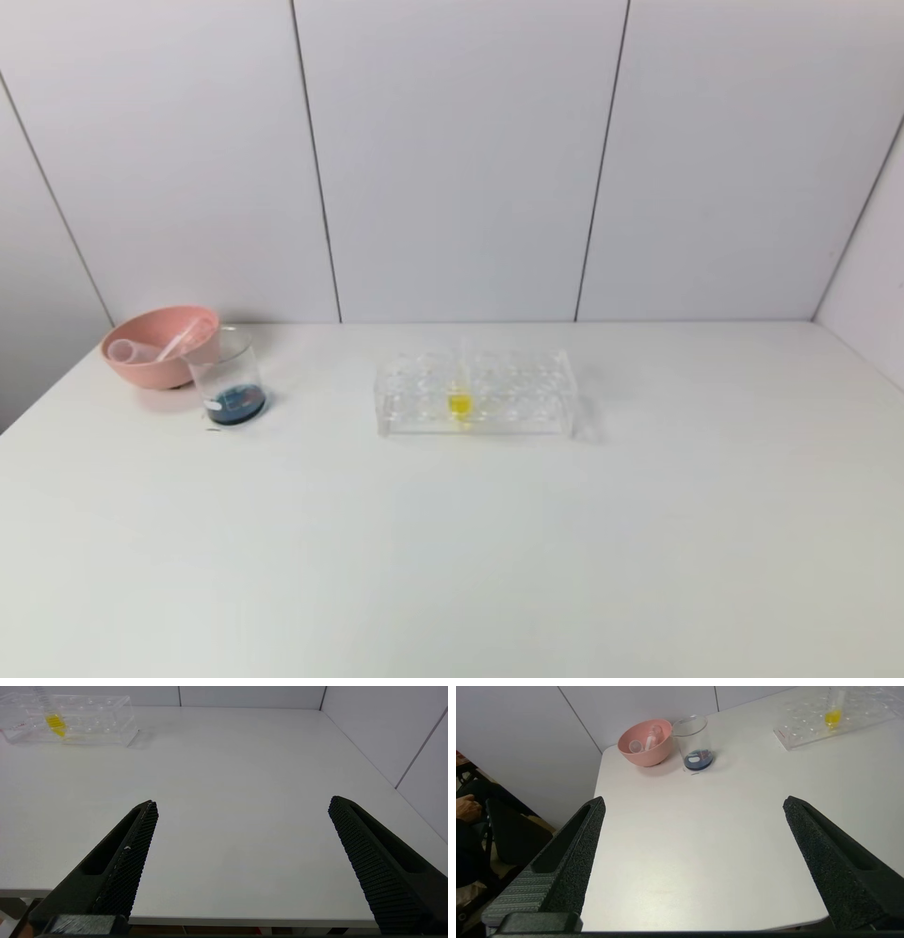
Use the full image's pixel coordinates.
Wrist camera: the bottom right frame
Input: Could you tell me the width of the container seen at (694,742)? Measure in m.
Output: 0.074 m.
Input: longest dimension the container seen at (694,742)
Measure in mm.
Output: 132 mm.
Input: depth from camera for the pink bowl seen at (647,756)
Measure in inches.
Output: 21.3 in.
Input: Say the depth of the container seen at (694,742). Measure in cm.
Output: 52.1 cm.
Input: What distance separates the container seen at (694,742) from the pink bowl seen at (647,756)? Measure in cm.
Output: 11.5 cm.
